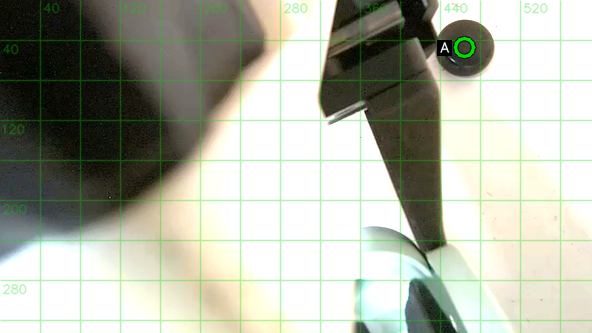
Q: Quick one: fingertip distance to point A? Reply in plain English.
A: Point A sits 23.1 cm from the gripper's fingertips.
